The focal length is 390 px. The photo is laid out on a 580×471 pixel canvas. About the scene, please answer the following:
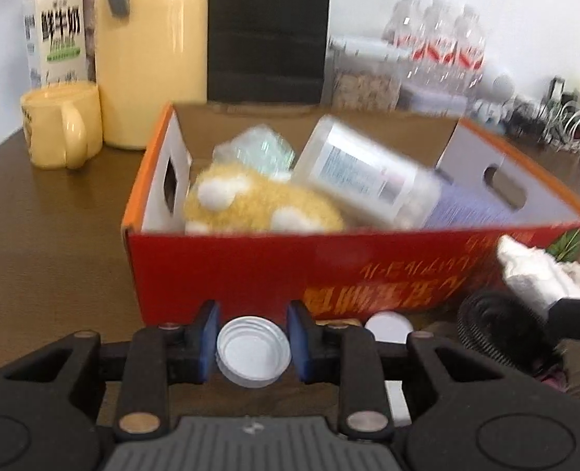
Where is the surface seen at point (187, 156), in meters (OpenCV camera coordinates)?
(-0.103, -0.079, 0.377)

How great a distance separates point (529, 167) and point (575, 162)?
44.4 cm

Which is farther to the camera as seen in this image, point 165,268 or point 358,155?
point 358,155

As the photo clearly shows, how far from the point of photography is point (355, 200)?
220 mm

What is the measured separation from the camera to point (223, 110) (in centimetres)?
36.1

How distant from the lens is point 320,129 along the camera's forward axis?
21.7 cm

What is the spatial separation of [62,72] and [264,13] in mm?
294

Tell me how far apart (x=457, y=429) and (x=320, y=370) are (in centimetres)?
4.9

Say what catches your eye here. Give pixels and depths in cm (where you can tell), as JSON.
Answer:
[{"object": "plush toy", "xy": [257, 203], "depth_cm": 21.7}, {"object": "bottle", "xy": [362, 173], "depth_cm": 21.4}, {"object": "red box", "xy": [362, 278], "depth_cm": 20.5}, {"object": "white cap", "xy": [253, 351]}]

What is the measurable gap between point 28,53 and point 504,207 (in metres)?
0.626

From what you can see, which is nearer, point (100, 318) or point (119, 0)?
point (100, 318)

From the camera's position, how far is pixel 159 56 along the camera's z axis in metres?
0.373

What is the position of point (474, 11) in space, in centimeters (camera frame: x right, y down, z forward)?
(34.8, -39.9, 56.8)

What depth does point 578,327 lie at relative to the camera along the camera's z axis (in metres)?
0.139

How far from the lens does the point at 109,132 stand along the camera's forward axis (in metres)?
0.414

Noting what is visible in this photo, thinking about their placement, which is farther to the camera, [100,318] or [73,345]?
[100,318]

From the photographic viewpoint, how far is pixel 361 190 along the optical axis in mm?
217

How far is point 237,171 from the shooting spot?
0.232m
